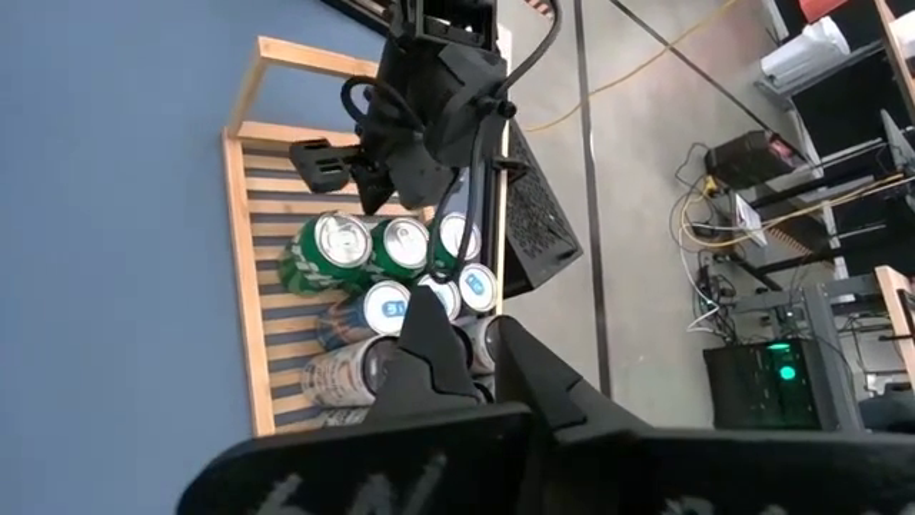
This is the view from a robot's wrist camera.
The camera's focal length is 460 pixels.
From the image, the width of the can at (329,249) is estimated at 6.4cm.
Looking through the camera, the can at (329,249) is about 41.2cm away.
